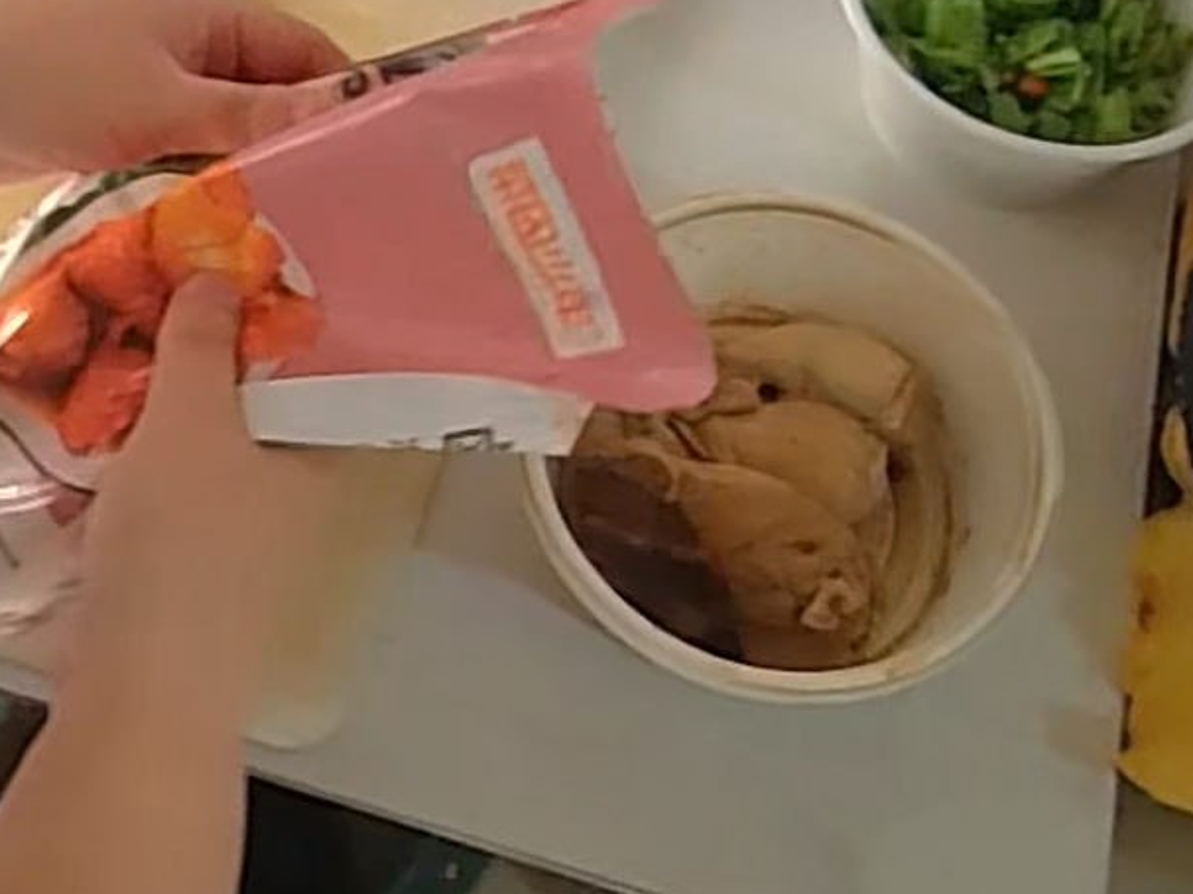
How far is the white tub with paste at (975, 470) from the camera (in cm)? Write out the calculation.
Edge pixels: (521, 470), (1061, 470)
Actual size ≈ 18.8 cm
Apparent size = 1061 − 521 = 540 px
Focal length ≈ 1450 px
Distance = focal length × actual size ÷ apparent size = 1450 × 18.8 ÷ 540 = 50.5 cm
